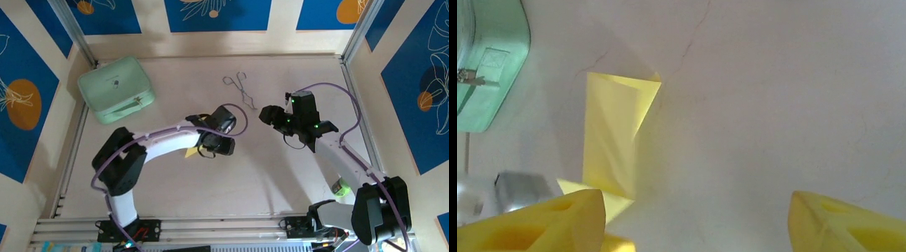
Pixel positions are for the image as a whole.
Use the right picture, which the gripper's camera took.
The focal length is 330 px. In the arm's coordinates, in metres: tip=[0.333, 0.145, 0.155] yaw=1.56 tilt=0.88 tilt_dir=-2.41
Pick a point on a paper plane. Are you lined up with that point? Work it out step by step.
Paper plane: pixel (615, 131)
Spot straight below the gripper: (844, 167)
Error right in the image ≈ -0.220 m
Error up in the image ≈ 0.023 m
Image right, in the arm's axes = (cos(yaw), sin(yaw)) = (cos(1.56), sin(1.56)) = (0.011, 1.000)
Image up, in the arm's axes = (-sin(yaw), cos(yaw)) = (-1.000, 0.011)
Move = error right · image right + error up · image up = -0.220 · (0.011, 1.000) + 0.023 · (-1.000, 0.011) = (-0.025, -0.220) m
Target = tip + move = (0.333, 0.145) + (-0.025, -0.220) = (0.308, -0.075) m
Length of the move = √((-0.025)² + (-0.220)²) = 0.221 m
Lined up (within 0.02 m)? 0.221 ≥ 0.02, so no
